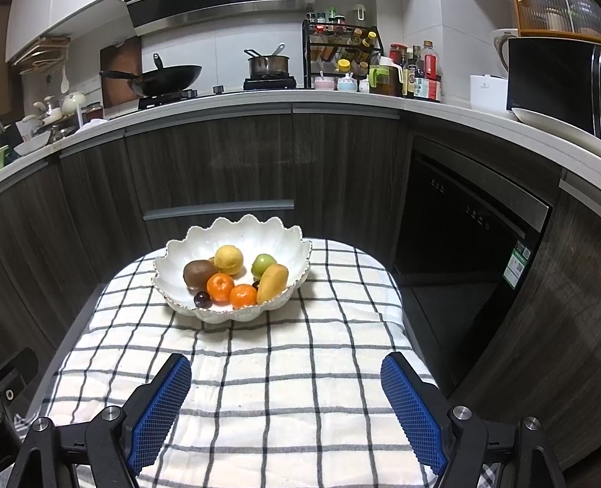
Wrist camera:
### Please verify whether the lens is less than 10 inches from the elongated yellow-orange mango at column 272, row 280.
A. No
B. Yes
A. No

### What distance is the yellow lemon at column 228, row 259 from the camera at?
A. 19.1 inches
B. 12.4 inches
A. 19.1 inches

### More than 30 inches between the camera and the brown kiwi at column 199, row 274?
A. Yes
B. No
B. No

### Please report the distance between the lens and the dark grape at column 201, row 300.
A. 11.4 inches
B. 16.9 inches
C. 7.7 inches
B. 16.9 inches

### What's the distance from my viewpoint to the white scalloped bowl at column 236, row 235?
A. 33.2 inches
B. 23.2 inches
B. 23.2 inches

